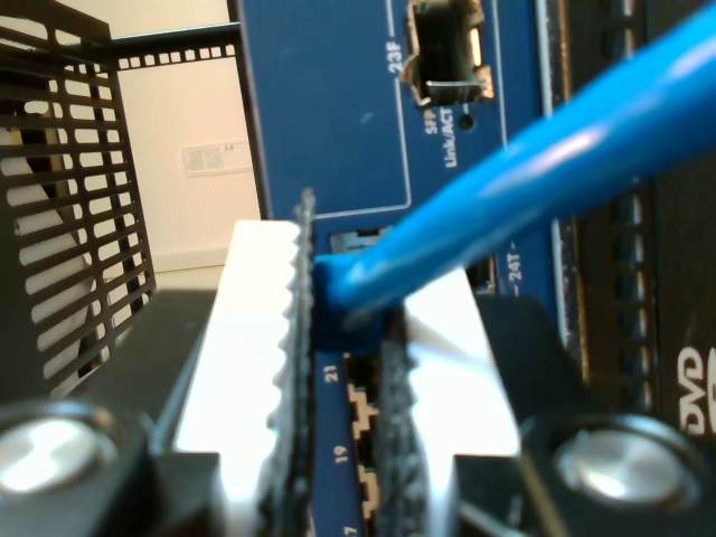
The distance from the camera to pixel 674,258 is 3.9 inches.
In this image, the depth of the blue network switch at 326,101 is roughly 4.2 inches.
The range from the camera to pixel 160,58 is 31.9 inches.
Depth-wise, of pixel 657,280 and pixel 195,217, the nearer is pixel 657,280.
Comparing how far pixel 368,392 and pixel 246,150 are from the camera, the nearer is pixel 368,392.
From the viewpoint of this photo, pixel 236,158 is 118.2 inches away.
